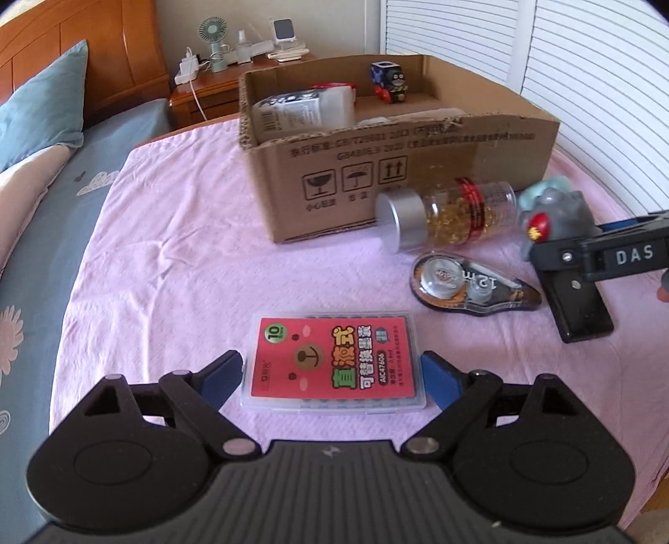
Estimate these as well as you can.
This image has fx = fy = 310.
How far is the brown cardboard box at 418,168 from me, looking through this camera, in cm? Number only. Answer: 18.8
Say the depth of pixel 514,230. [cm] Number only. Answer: 21.0
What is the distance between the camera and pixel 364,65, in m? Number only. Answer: 0.328
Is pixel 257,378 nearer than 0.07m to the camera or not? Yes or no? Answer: no
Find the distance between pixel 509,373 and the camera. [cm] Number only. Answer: 14.5
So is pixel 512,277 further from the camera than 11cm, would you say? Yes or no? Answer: yes
